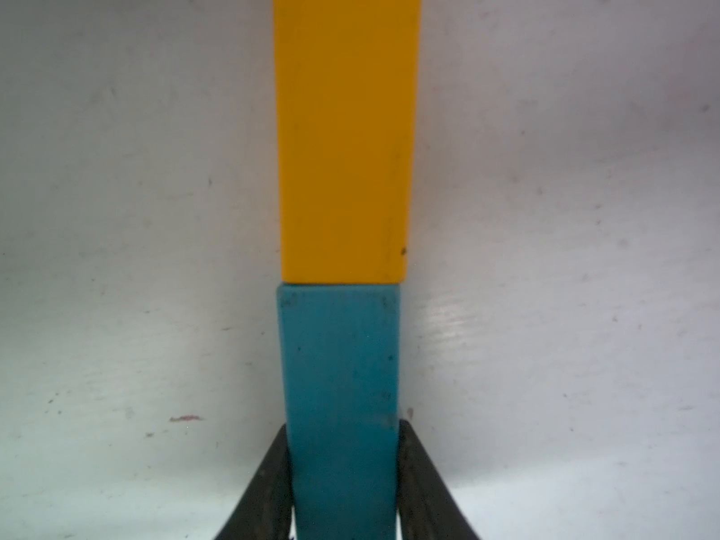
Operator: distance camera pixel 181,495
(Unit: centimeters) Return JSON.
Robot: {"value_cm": 10.0}
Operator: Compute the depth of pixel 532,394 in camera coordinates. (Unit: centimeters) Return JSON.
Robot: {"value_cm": 9.4}
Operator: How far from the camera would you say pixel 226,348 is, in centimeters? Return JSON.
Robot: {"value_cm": 8.8}
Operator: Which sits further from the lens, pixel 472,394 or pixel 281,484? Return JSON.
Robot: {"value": "pixel 472,394"}
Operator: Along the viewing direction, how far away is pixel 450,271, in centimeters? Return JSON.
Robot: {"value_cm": 8.4}
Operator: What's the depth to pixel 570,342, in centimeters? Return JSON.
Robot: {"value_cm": 8.9}
